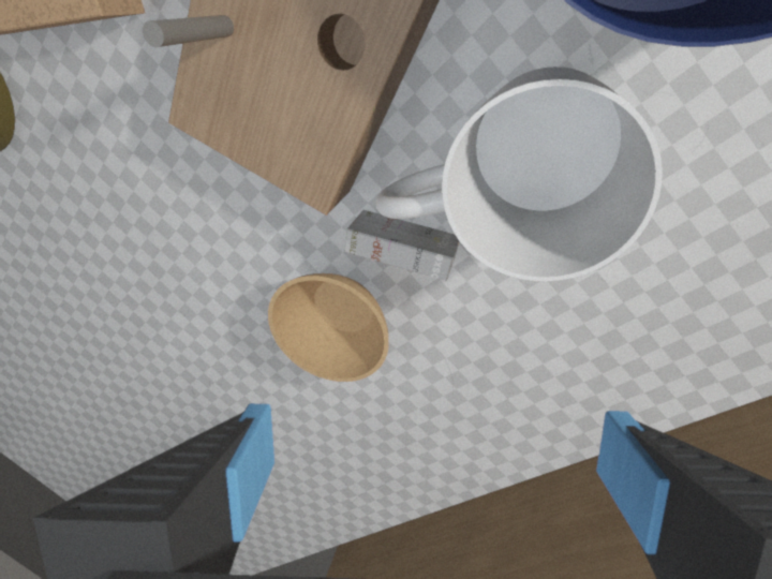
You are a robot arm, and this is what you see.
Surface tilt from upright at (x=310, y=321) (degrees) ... 34 deg
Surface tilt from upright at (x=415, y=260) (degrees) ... 90 deg
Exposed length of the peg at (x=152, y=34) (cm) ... 4.9 centimeters
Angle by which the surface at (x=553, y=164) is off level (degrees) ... 0 deg
